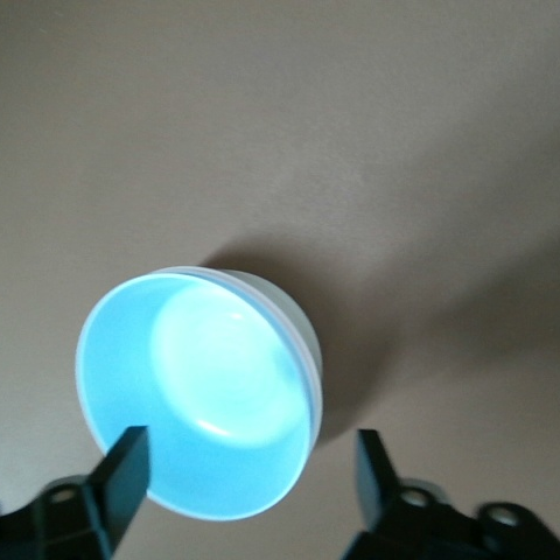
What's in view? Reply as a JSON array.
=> ["light-blue and white round container", "two black gripper fingers", "plain grey-beige surface"]
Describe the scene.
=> A round, open container with a bright light-blue inside and a whitish outside sits on a plain grey-beige surface. Two black gripper fingers reach in from the bottom edge, one overlapping the container's rim in view. Soft shadows stretch to the right.
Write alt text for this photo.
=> A round container with a glowing light-blue interior on a grey-beige surface, near two black gripper fingers.
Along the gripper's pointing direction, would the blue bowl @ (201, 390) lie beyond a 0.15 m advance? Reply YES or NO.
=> NO
